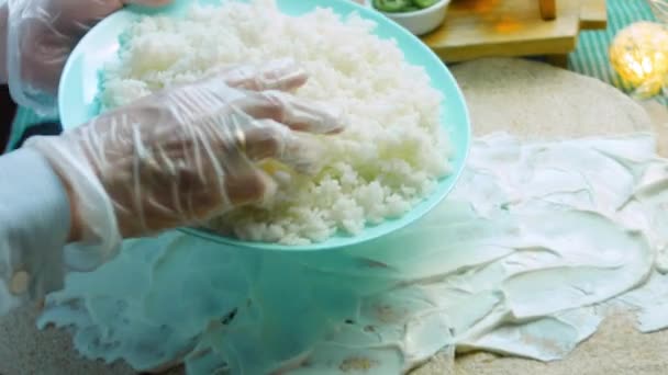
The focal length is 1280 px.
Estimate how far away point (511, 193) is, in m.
1.005
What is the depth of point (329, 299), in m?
0.911
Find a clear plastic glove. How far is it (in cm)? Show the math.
Pixel: (186, 152)
Opposite edges: (69, 194), (329, 109)
Size in pixels = √((329 − 69)² + (194 − 109)²) = 274 px
True size ≈ 17.0 cm
Depth = focal length × true size / size in pixels = 1280 × 17.0 / 274 = 79.4 cm
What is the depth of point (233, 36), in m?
0.908
